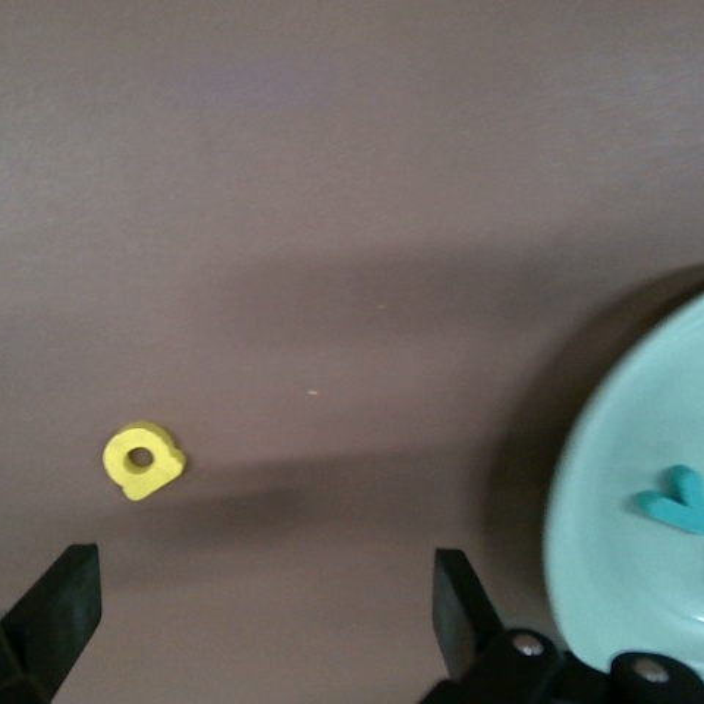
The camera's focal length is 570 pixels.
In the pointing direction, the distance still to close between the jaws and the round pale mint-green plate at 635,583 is 5.5 cm.
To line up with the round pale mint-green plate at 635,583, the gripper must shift right.
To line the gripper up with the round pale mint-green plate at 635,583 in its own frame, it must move 3.8 cm down.
